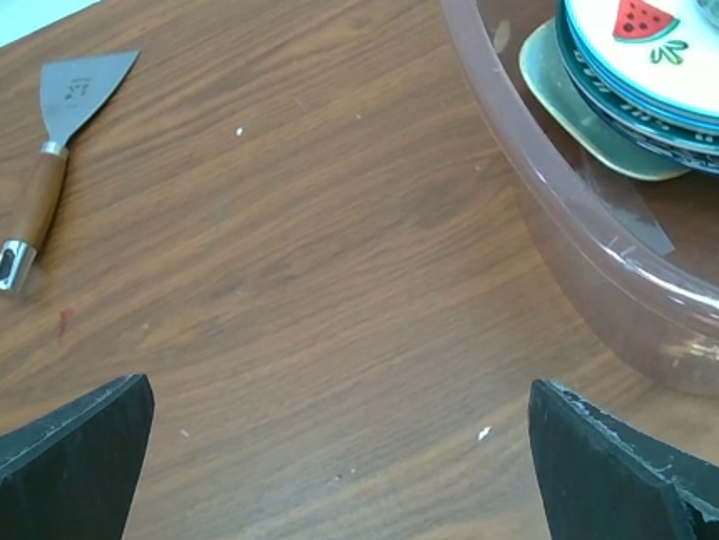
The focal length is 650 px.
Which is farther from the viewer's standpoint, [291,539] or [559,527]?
[291,539]

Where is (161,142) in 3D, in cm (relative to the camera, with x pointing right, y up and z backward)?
(-14.6, 9.3, -48.4)

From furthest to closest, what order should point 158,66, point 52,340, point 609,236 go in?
point 158,66, point 52,340, point 609,236

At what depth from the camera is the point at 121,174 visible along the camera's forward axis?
480 millimetres

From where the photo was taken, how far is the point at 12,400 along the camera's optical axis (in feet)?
1.373

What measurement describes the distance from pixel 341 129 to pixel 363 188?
52 mm

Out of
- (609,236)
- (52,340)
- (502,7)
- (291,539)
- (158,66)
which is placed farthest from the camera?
(158,66)

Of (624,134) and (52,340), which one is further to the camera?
(52,340)

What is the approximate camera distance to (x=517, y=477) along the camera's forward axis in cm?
33.0

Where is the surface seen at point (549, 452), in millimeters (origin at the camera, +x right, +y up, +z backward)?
(38, -37, -130)

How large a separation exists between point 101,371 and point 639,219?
0.340 m

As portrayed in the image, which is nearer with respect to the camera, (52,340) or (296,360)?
(296,360)

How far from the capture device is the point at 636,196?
0.376 meters

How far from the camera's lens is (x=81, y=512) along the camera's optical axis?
0.111 m

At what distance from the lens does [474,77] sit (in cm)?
24.8

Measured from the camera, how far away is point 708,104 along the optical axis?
12.56 inches

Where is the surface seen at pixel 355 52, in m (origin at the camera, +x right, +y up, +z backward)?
(-0.003, 0.159, -0.480)

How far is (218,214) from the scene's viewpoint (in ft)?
1.460

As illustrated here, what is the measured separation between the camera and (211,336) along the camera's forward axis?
40.6 centimetres

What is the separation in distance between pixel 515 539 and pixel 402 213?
0.201 m

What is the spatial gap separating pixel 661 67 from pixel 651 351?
5.83 inches

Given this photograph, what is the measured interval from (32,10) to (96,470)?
1.923ft

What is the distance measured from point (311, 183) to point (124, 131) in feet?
0.541
